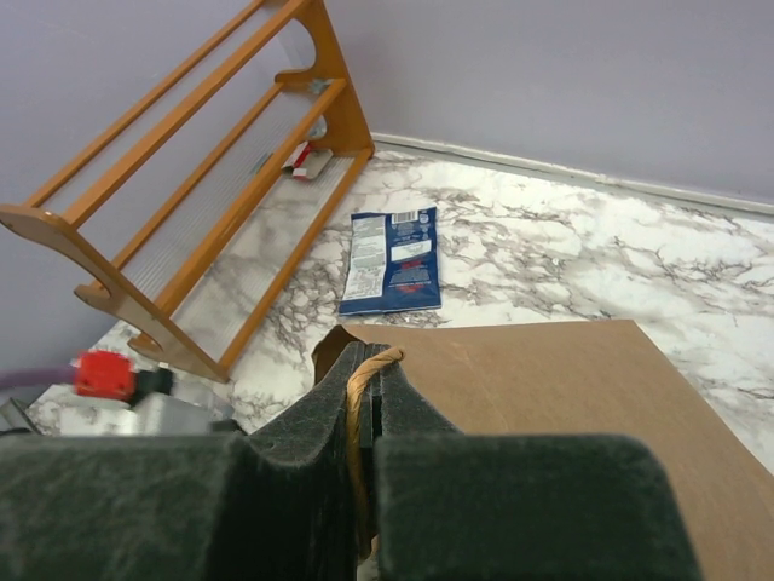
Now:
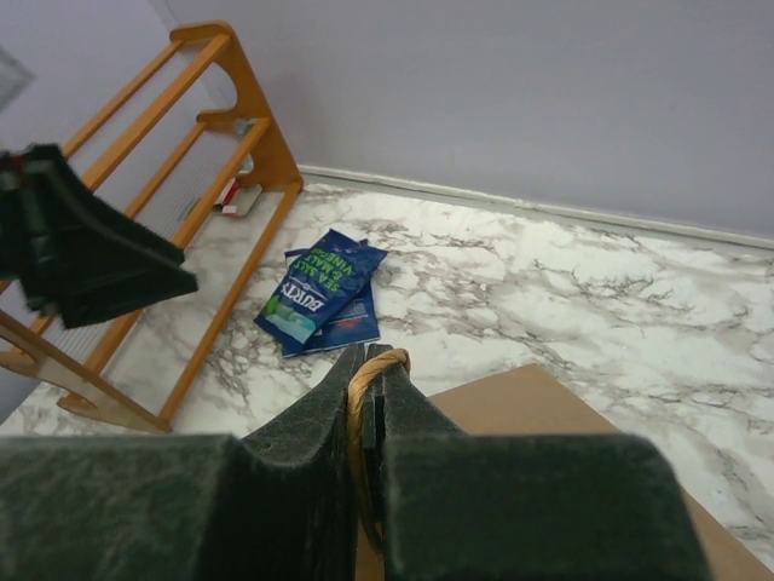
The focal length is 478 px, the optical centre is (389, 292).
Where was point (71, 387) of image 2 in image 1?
[144, 329]
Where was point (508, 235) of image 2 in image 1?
[587, 210]
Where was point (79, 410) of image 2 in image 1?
[147, 352]
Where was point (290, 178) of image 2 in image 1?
[362, 144]
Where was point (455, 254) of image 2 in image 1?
[527, 227]
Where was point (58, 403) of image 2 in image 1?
[129, 344]
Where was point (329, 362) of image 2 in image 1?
[388, 326]
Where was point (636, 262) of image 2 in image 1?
[733, 245]
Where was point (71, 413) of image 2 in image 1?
[140, 354]
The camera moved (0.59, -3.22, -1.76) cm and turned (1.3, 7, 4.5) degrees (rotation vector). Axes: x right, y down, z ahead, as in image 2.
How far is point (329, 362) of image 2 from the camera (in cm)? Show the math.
In image 1: (388, 326)
Lens distortion: small
Corrected for the turn = (388, 326) rotated by (-1.3, -7, -4.5) degrees = (332, 339)
Parallax in y = 339 − 362 = -23 px
Pixels from centre = 339 − 292 = 47 px
Depth = (focal length × move down − pixels from centre × move ahead) ÷ parallax = (478 × (-3.22) − 47 × (-1.76)) ÷ (-23) = (-1539.16 − (-82.72)) ÷ (-23) = -1456.44 ÷ (-23) = 63.3 cm
